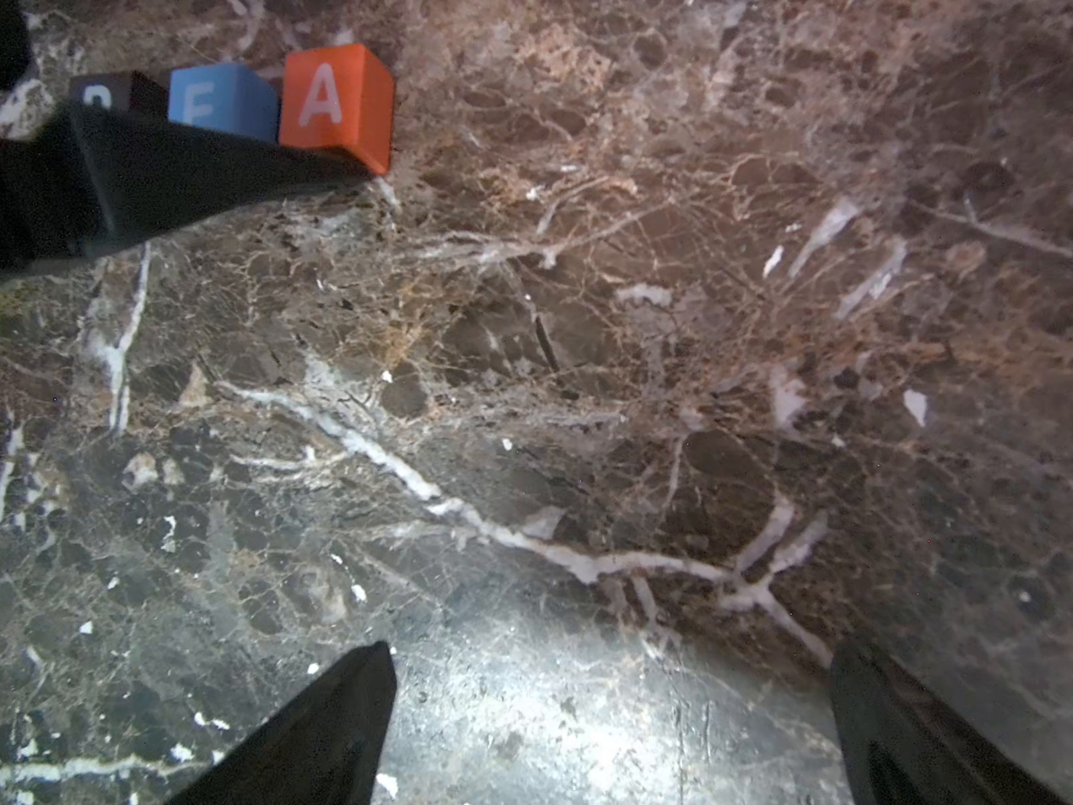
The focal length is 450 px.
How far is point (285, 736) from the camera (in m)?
0.069
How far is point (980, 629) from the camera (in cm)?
10.9
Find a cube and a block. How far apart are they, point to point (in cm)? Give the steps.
Cube: pixel (116, 90), depth: about 15.7 cm
Block: pixel (339, 88), depth: about 13.7 cm
Difference across the image: about 9.0 cm
Depth difference = 15.7 - 13.7 = 2.0 cm
Total distance = sqrt(difference across the image^2 + depth difference^2) = sqrt(9.0^2 + 2.0^2) = 9.2 cm
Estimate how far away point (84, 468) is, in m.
0.173
